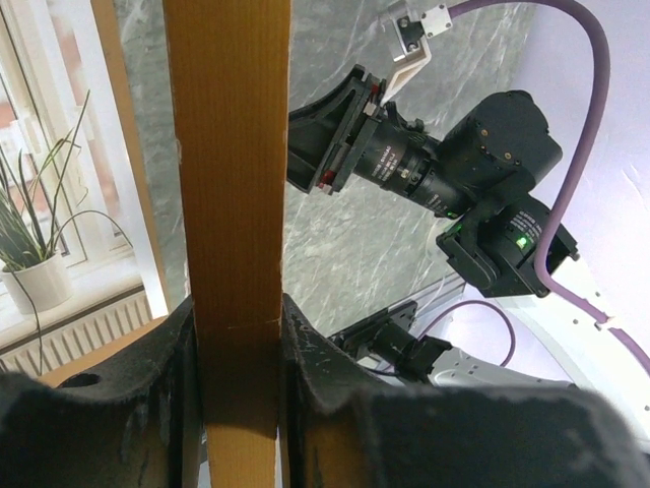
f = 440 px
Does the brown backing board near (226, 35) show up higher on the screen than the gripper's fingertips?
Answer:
Yes.
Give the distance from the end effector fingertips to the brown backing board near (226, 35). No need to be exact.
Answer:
Roughly 4 in.
